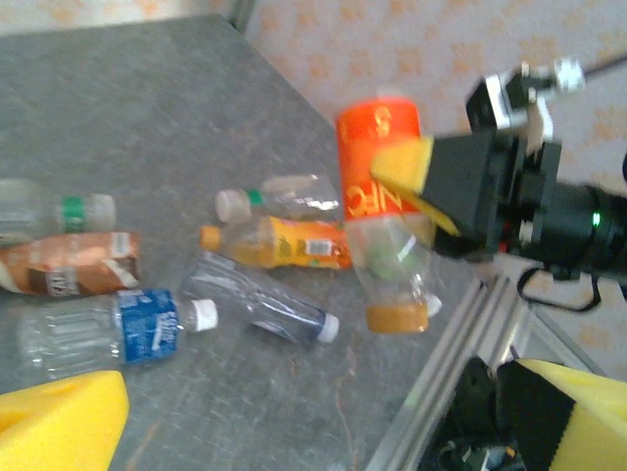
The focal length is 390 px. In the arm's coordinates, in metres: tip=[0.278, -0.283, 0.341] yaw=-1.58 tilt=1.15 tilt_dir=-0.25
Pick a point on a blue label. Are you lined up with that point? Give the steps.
Blue label: pixel (149, 326)
Spot straight below the gripper: below the picture
Gap right in the picture ≈ -0.028 m
Gap up in the picture ≈ 0.109 m
Picture right, in the arm's axes = (cos(yaw), sin(yaw)) = (cos(-1.58), sin(-1.58)) = (-0.009, -1.000)
Picture up, in the arm's axes = (-sin(yaw), cos(yaw)) = (1.000, -0.009)
Move = gap right × picture right + gap up × picture up = -0.028 × (-0.009, -1.000) + 0.109 × (1.000, -0.009) = (0.109, 0.027) m
New position = tip + move = (0.278, -0.283) + (0.109, 0.027) = (0.387, -0.256) m
Distance to move = √(0.109² + 0.027²) = 0.112 m
Lined up (within 0.02 m)? 0.112 ≥ 0.02, so no
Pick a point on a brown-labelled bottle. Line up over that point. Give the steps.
Brown-labelled bottle: pixel (69, 267)
Spot straight below the gripper: below the picture
Gap right in the picture ≈ -0.106 m
Gap up in the picture ≈ 0.152 m
Picture right, in the arm's axes = (cos(yaw), sin(yaw)) = (cos(-1.58), sin(-1.58)) = (-0.009, -1.000)
Picture up, in the arm's axes = (-sin(yaw), cos(yaw)) = (1.000, -0.009)
Move = gap right × picture right + gap up × picture up = -0.106 × (-0.009, -1.000) + 0.152 × (1.000, -0.009) = (0.153, 0.105) m
New position = tip + move = (0.278, -0.283) + (0.153, 0.105) = (0.431, -0.178) m
Distance to move = √(0.153² + 0.105²) = 0.186 m
Lined up already (within 0.02 m)? 0.186 ≥ 0.02, so no
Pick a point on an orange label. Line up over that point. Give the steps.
Orange label: pixel (359, 157)
Spot straight below the gripper: below the picture
Gap right in the picture ≈ 0.060 m
Gap up in the picture ≈ 0.160 m
Picture right, in the arm's axes = (cos(yaw), sin(yaw)) = (cos(-1.58), sin(-1.58)) = (-0.009, -1.000)
Picture up, in the arm's axes = (-sin(yaw), cos(yaw)) = (1.000, -0.009)
Move = gap right × picture right + gap up × picture up = 0.060 × (-0.009, -1.000) + 0.160 × (1.000, -0.009) = (0.159, -0.061) m
New position = tip + move = (0.278, -0.283) + (0.159, -0.061) = (0.437, -0.344) m
Distance to move = √(0.159² + (-0.061)²) = 0.170 m
Lined up already (within 0.02 m)? 0.170 ≥ 0.02, so no
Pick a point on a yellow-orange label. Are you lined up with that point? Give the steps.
Yellow-orange label: pixel (279, 243)
Spot straight below the gripper: below the picture
Gap right in the picture ≈ 0.090 m
Gap up in the picture ≈ 0.235 m
Picture right, in the arm's axes = (cos(yaw), sin(yaw)) = (cos(-1.58), sin(-1.58)) = (-0.009, -1.000)
Picture up, in the arm's axes = (-sin(yaw), cos(yaw)) = (1.000, -0.009)
Move = gap right × picture right + gap up × picture up = 0.090 × (-0.009, -1.000) + 0.235 × (1.000, -0.009) = (0.234, -0.092) m
New position = tip + move = (0.278, -0.283) + (0.234, -0.092) = (0.512, -0.375) m
Distance to move = √(0.234² + (-0.092)²) = 0.251 m
Lined up (within 0.02 m)? 0.251 ≥ 0.02, so no
